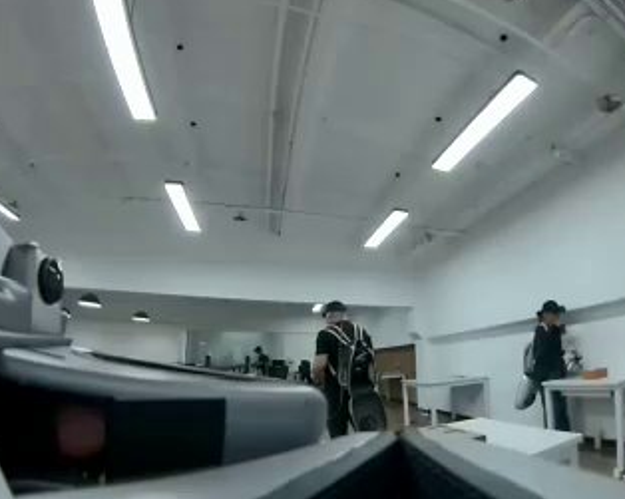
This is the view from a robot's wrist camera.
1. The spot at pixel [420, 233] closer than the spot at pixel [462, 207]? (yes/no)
no
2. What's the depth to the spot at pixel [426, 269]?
5.30 metres
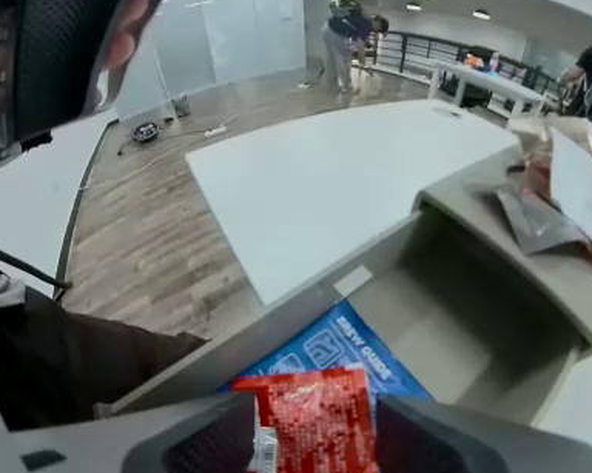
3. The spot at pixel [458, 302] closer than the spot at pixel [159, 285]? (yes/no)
yes
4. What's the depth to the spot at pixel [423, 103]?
0.46 metres
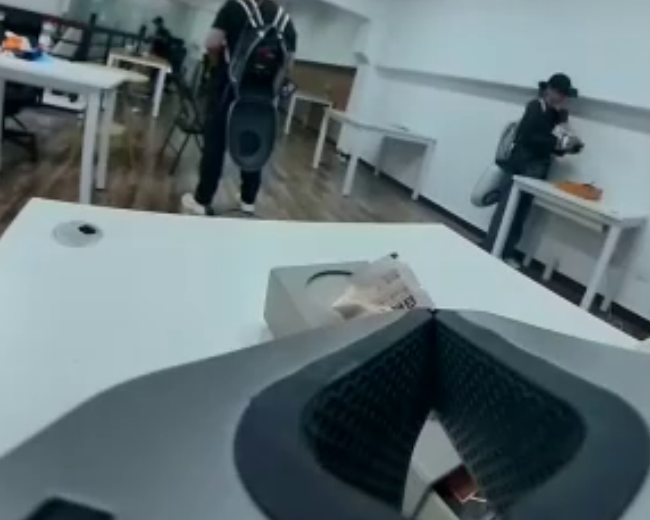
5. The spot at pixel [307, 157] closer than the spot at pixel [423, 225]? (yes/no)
no
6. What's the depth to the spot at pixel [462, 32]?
2.70 metres
